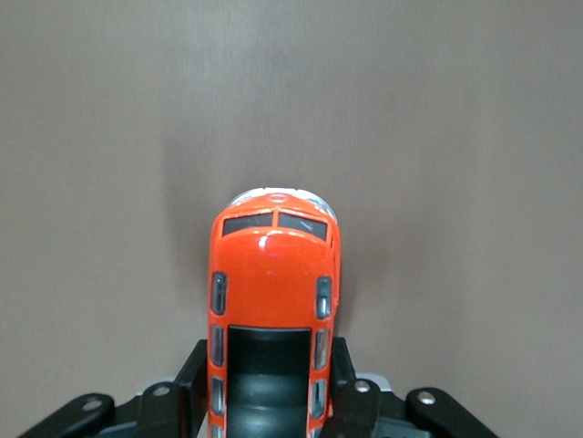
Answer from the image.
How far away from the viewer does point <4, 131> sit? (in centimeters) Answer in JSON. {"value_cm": 16.1}
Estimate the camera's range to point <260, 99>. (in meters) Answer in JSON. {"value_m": 0.161}
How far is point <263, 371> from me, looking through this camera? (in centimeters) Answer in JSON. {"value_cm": 11.5}
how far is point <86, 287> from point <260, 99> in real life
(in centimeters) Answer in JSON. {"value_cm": 12.2}
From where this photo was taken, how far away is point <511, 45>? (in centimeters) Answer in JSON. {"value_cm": 15.9}
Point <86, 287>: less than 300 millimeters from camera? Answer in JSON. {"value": true}
